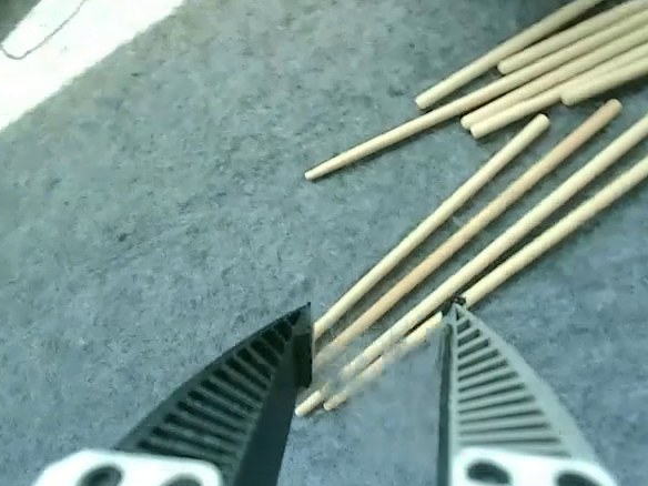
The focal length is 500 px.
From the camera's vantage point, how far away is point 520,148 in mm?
203

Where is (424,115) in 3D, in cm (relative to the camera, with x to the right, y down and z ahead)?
(4.4, -5.6, 21.9)

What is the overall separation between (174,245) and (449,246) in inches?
5.58

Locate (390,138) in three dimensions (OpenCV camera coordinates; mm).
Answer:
(29, -47, 222)

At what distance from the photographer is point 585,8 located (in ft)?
0.652

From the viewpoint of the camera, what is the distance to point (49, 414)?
0.286 m

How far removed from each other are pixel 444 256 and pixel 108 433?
20.1cm

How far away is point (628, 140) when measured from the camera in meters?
0.187

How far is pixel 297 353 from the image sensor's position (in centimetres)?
12.5

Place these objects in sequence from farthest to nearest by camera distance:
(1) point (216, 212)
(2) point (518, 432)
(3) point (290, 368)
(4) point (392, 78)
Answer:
(1) point (216, 212)
(4) point (392, 78)
(3) point (290, 368)
(2) point (518, 432)

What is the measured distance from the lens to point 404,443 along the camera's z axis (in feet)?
0.702

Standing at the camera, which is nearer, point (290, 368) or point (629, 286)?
point (290, 368)

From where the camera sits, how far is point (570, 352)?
0.635ft

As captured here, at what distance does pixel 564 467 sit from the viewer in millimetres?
74

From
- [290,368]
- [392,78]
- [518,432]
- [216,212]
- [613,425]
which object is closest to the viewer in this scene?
[518,432]

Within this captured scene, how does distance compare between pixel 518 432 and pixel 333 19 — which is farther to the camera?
pixel 333 19

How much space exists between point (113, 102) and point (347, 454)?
0.227 m

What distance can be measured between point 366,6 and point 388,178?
0.277ft

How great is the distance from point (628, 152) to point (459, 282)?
80mm

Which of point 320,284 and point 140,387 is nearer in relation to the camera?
point 320,284

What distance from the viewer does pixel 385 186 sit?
0.225 m

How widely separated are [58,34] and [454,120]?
251 millimetres

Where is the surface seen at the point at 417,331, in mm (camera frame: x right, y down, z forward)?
(40, 38, 214)
